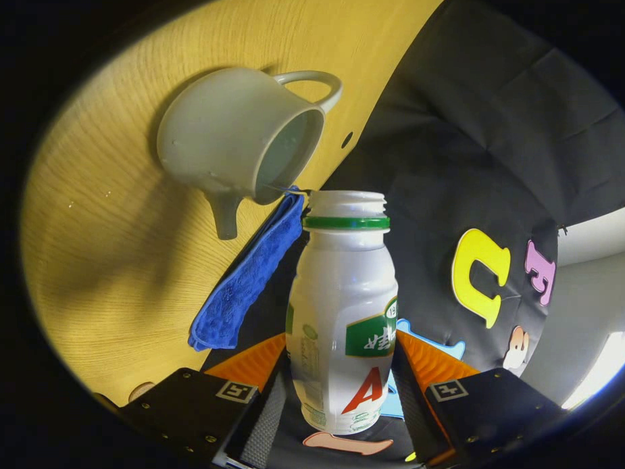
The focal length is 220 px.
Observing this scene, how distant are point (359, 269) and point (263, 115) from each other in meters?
0.079

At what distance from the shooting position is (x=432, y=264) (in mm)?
498

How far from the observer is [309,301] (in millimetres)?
85

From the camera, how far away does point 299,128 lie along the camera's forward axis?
0.101 m

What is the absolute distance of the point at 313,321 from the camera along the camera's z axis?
8.3 centimetres

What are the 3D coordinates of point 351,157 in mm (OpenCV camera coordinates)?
(115, -274, 628)

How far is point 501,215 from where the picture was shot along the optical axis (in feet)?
1.918

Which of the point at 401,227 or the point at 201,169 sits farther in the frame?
the point at 401,227

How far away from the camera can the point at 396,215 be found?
54.7 centimetres

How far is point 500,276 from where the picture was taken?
19.52 inches

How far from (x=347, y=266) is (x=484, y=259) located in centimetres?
67.8

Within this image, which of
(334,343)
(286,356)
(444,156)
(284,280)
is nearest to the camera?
(334,343)

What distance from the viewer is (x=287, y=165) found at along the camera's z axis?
0.379 feet

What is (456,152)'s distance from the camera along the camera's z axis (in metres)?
0.625

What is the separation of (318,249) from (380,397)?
0.348ft

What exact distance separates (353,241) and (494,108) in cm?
71.8

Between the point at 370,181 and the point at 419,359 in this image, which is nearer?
the point at 419,359

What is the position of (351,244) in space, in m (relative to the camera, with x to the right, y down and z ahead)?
(0.016, 0.004, 0.085)

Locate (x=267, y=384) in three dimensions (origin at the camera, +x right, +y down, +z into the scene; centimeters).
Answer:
(-2.3, 7.5, 7.3)

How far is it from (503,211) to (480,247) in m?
0.271

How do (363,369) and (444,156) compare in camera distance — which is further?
(444,156)

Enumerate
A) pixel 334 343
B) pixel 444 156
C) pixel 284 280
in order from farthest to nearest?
pixel 444 156 → pixel 284 280 → pixel 334 343

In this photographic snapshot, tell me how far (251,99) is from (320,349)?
0.121 metres
